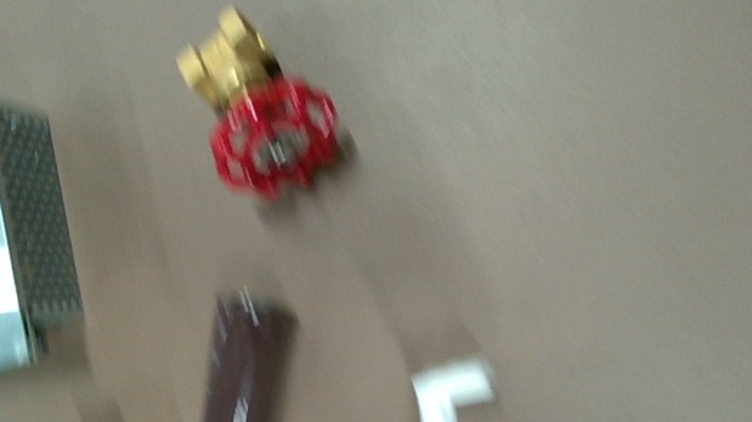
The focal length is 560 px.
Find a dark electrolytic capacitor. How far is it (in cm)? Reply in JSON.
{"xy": [252, 326], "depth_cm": 22.8}
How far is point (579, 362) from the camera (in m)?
0.21
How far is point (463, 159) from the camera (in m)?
0.22
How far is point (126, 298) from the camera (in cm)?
27.2
